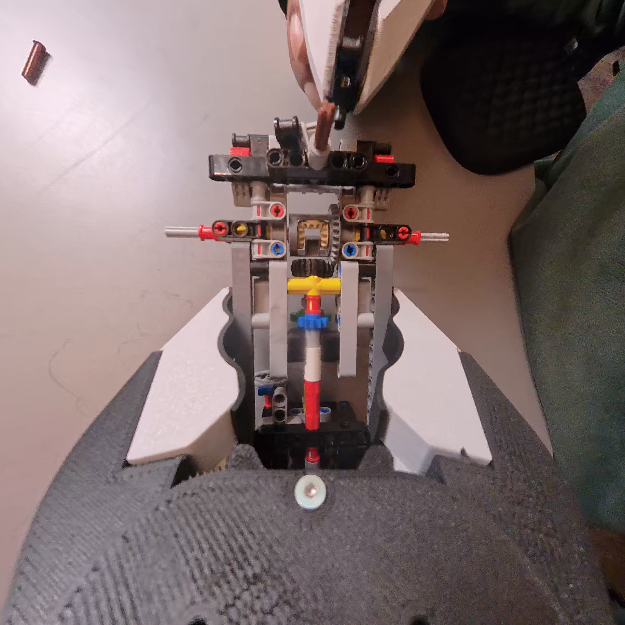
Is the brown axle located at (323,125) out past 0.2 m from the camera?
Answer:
No
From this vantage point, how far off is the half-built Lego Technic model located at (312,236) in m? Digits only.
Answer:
0.124
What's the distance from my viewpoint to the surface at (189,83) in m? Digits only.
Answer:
0.183
